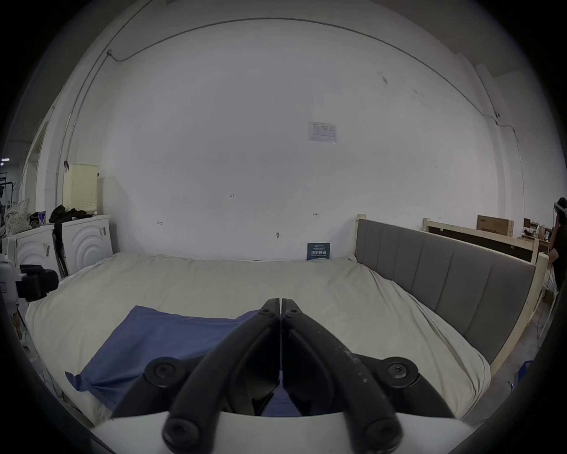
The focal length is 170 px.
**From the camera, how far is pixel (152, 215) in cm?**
~113.5 centimeters

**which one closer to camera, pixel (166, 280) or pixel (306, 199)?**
pixel (166, 280)

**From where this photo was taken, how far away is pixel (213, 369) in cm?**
~4.2 centimeters

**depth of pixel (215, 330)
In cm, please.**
~44.7 centimeters

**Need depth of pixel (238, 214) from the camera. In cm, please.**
~118.3 centimeters

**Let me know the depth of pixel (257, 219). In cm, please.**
~119.6 centimeters

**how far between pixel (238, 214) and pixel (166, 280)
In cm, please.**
~66.1 centimeters

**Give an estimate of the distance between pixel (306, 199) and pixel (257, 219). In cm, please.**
~38.5 centimeters

